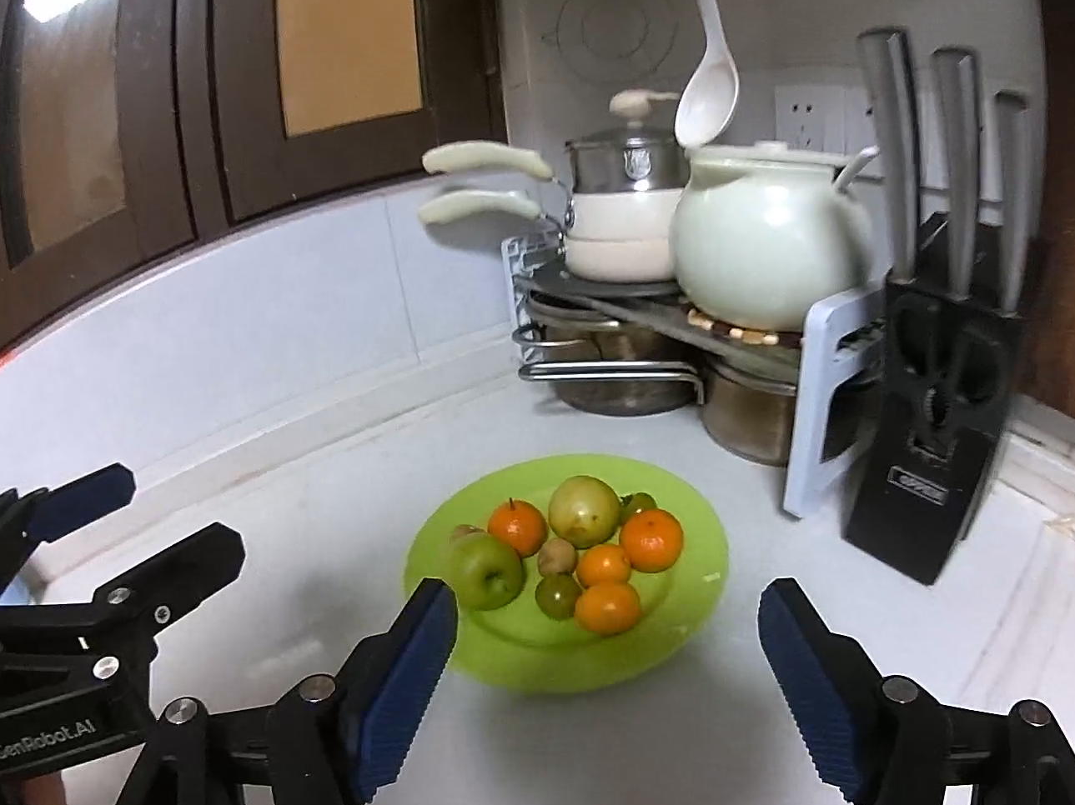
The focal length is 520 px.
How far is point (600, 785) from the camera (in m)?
0.219
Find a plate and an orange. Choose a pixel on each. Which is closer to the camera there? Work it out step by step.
Plate: pixel (514, 647), depth ~ 28.6 cm
Orange: pixel (653, 534), depth ~ 32.4 cm
Compare the depths: 28.6 < 32.4
Closer to the camera: plate
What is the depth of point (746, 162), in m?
0.282
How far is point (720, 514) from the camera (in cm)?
39.0
